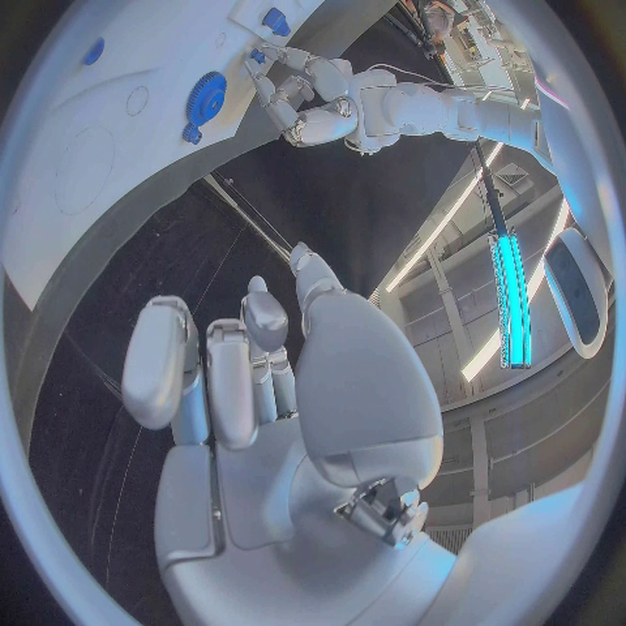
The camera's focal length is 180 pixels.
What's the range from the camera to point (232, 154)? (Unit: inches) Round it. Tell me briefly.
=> 13 inches from the camera.
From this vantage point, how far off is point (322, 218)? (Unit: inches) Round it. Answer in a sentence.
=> Its depth is about 37 inches.
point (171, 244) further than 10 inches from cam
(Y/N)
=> Y.
